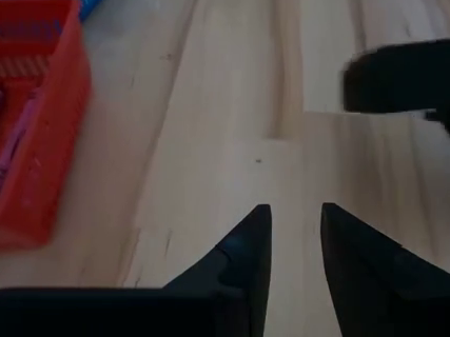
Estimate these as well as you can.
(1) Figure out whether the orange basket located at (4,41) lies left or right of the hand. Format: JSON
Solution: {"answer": "left"}
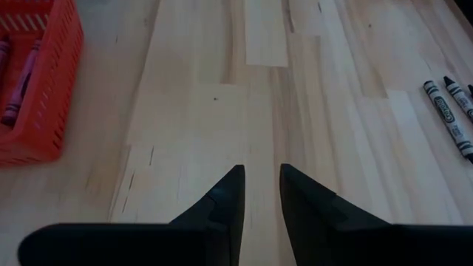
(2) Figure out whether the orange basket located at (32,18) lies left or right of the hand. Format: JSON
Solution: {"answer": "left"}
